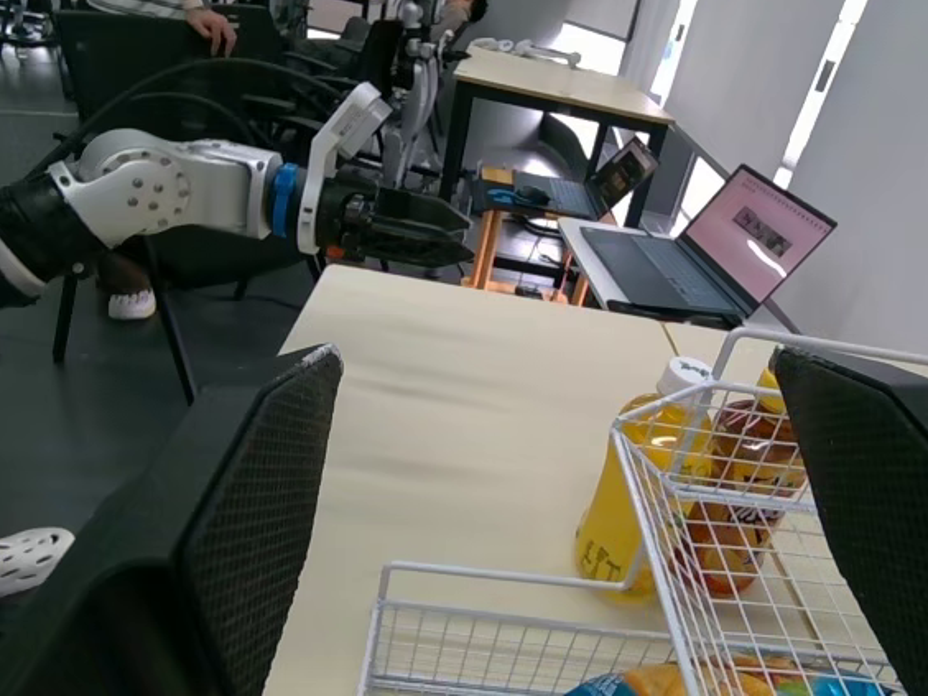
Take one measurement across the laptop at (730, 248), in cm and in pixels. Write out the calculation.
Physical span: about 38.2 cm
Endpoints: (622, 291), (820, 213)
Apparent span = sqrt((820 - 622)^2 + (291 - 213)^2) = 213 px
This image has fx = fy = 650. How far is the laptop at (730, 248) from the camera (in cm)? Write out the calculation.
Distance = focal length * physical span / apparent span = 650 * 38.2 / 213 = 116.6 cm
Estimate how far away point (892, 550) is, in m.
0.07
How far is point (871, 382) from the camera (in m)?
0.08
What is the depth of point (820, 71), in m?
1.39
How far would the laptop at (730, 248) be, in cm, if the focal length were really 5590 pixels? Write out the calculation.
Distance = focal length * physical span / apparent span = 5590 * 38.2 / 213 = 1002.5 cm
